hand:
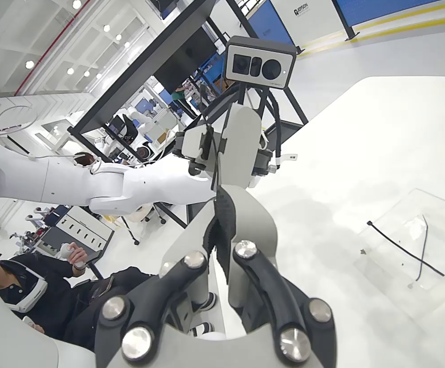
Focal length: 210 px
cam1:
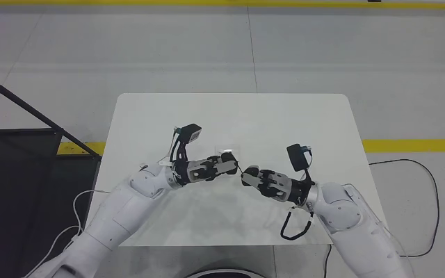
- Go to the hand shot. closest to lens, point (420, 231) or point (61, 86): point (420, 231)
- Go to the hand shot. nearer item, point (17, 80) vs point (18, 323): point (18, 323)
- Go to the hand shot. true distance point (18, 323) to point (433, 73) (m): 1.986
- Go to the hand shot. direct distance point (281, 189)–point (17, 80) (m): 5.232
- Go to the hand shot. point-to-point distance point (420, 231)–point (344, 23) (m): 3.015
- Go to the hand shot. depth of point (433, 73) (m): 1.192
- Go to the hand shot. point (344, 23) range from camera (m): 2.340
